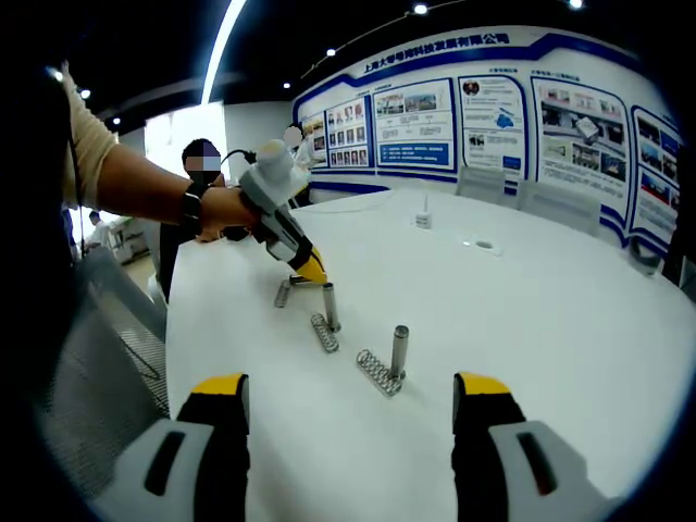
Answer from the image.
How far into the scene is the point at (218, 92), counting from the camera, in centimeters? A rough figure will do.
263 cm.
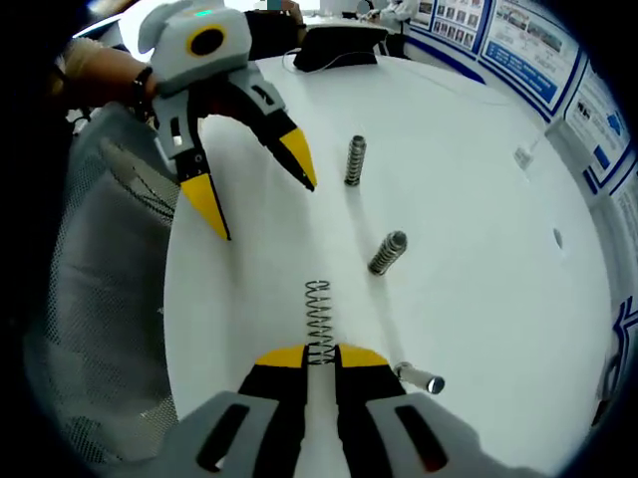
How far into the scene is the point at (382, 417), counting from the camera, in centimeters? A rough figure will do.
4 cm.
